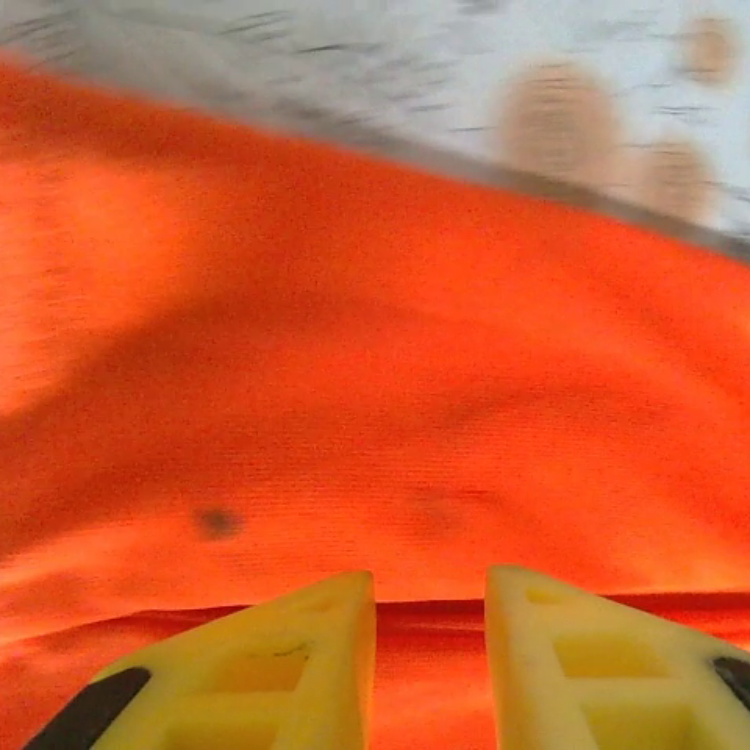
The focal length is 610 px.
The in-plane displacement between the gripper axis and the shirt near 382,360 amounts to 1.1cm left and 1.3cm up.
